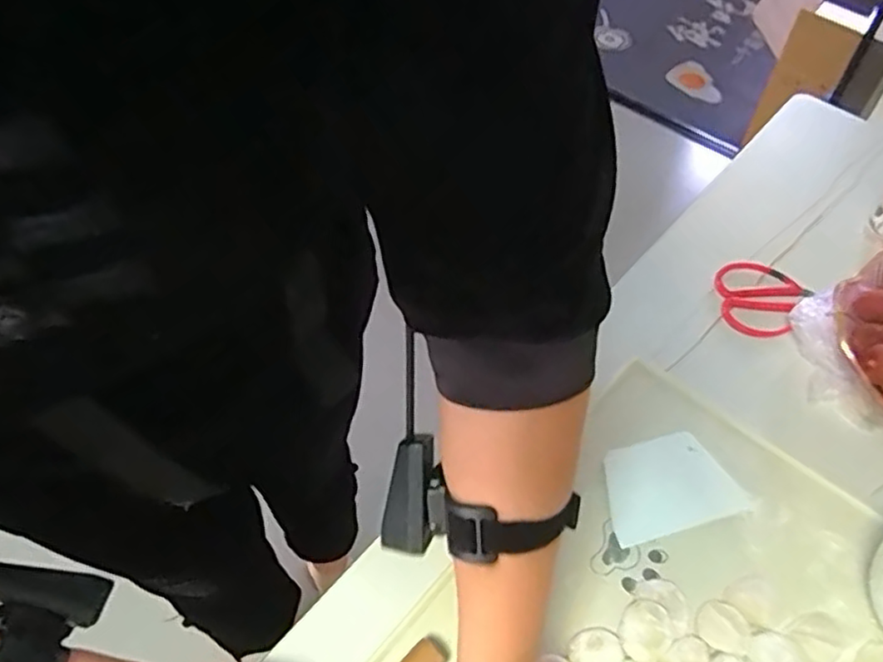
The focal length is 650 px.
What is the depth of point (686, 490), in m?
0.586
